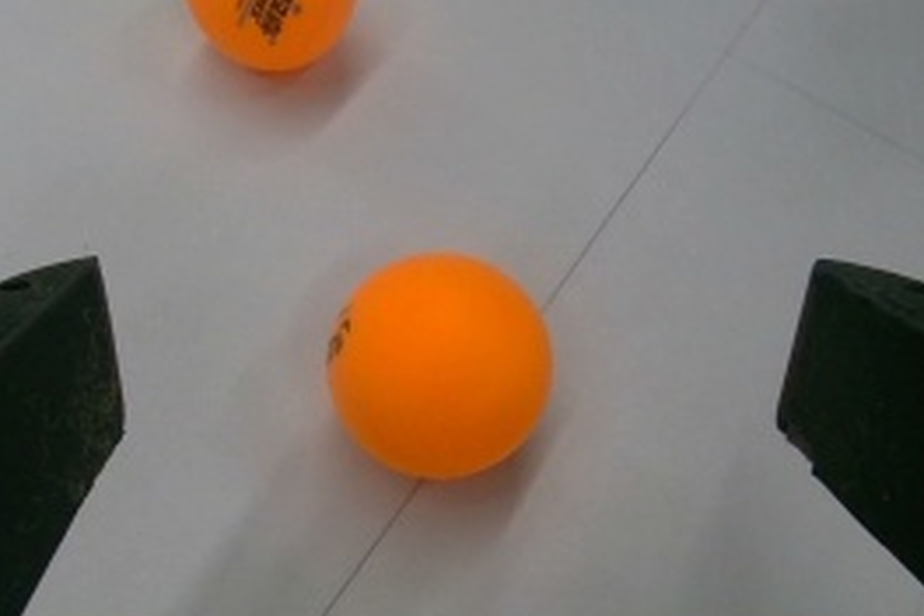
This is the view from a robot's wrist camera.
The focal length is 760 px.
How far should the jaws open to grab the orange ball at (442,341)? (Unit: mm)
37

